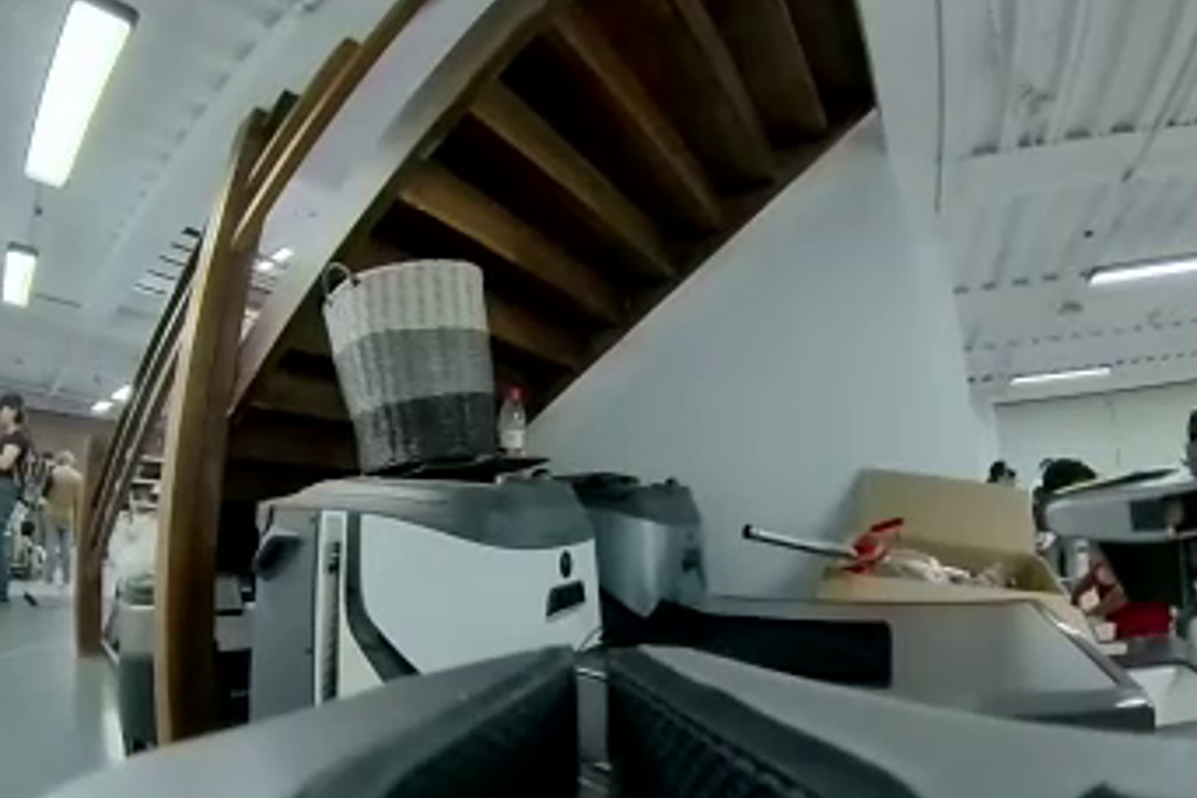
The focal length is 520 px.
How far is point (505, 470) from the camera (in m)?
1.011
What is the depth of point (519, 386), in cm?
227.2
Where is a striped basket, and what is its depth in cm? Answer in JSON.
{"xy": [411, 365], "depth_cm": 104.9}
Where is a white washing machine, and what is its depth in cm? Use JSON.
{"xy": [411, 589], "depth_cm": 82.4}
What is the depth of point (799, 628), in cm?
66.9
